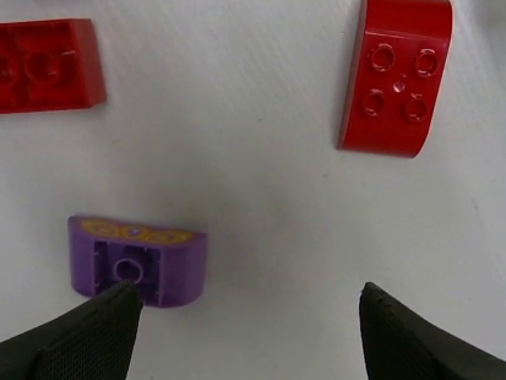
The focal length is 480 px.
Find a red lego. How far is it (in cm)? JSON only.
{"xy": [26, 66], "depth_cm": 17.5}
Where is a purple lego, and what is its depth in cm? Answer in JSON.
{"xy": [162, 259], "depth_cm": 20.5}
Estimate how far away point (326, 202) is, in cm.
21.7
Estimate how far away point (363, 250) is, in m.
0.23
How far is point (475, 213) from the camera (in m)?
0.22
